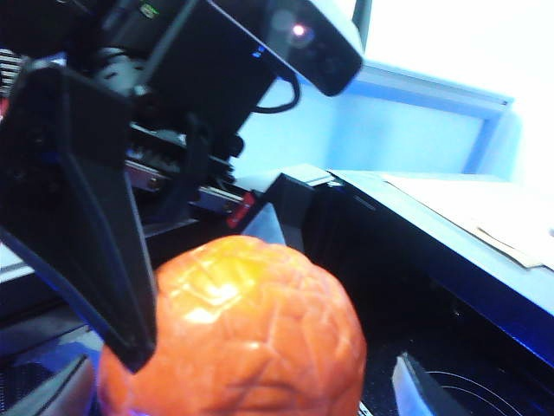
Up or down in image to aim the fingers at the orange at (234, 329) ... Up.
